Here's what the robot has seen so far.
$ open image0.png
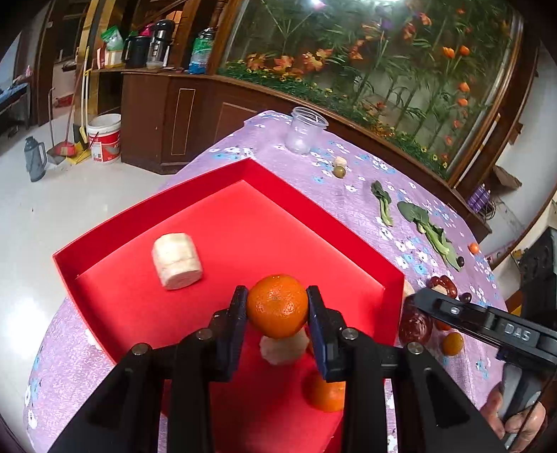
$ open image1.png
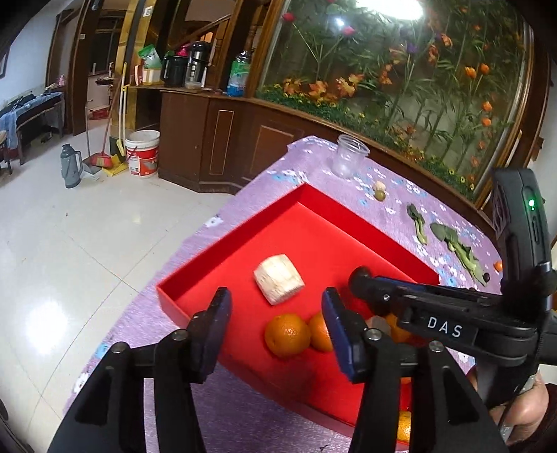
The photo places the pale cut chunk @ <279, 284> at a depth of 16 cm.
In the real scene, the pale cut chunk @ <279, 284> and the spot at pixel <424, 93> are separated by 149 cm, point to point.
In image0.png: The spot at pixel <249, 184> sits 27 cm from the camera.
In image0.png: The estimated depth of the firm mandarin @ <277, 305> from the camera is 10 cm.
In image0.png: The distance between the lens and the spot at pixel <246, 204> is 24 cm.
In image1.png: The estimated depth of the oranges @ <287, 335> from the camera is 13 cm.
